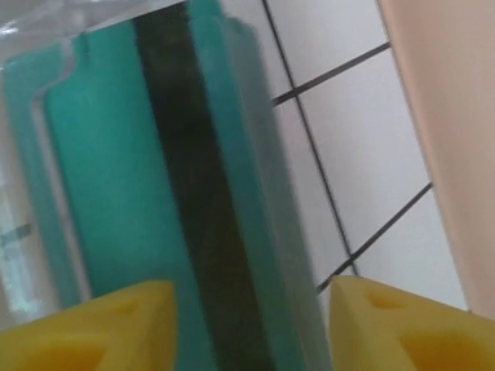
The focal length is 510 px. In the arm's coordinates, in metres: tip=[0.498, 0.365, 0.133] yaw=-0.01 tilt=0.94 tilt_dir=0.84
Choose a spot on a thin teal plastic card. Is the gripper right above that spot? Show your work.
Thin teal plastic card: at (106, 226)
Spot straight below the gripper: (249, 304)
Offset right in the picture ≈ -0.019 m
Offset up in the picture ≈ 0.014 m
Picture right, in the arm's axes = (cos(yaw), sin(yaw)) = (cos(-0.01), sin(-0.01)) = (1.000, -0.010)
Picture up, in the arm's axes = (-sin(yaw), cos(yaw)) = (0.010, 1.000)
Move = offset right × picture right + offset up × picture up = -0.019 × (1.000, -0.010) + 0.014 × (0.010, 1.000) = (-0.019, 0.014) m
Target = tip + move = (0.498, 0.365) + (-0.019, 0.014) = (0.479, 0.379) m
Length of the move = √((-0.019)² + 0.014²) = 0.024 m
Lined up (within 0.02 m)? 0.024 ≥ 0.02, so no
